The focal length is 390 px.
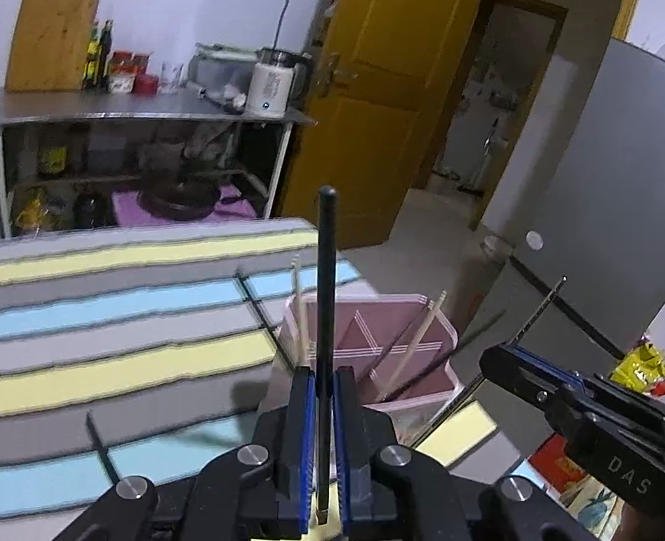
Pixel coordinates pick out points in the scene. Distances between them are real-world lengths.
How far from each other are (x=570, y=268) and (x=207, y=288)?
980 millimetres

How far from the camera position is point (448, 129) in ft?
11.03

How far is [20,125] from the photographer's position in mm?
958

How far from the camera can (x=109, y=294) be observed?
1.420 feet

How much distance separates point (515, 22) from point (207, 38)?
273.9 cm

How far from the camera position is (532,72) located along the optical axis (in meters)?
2.94

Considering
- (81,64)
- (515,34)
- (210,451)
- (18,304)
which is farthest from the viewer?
(515,34)

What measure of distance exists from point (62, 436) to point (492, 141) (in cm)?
427.1

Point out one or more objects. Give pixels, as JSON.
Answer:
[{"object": "black chopstick", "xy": [325, 290]}]

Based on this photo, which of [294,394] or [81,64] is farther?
[81,64]

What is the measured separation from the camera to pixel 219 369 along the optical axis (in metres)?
0.40

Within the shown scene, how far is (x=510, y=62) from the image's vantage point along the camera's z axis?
3087 mm

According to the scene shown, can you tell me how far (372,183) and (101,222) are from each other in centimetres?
130.8

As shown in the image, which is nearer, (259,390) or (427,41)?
(259,390)

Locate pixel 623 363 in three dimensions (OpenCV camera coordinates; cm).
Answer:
(98.4, 30.8, 102.0)

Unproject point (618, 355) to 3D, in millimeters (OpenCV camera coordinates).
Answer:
(810, 237, 868)

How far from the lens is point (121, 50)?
45.96 inches

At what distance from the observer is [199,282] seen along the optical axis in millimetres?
508
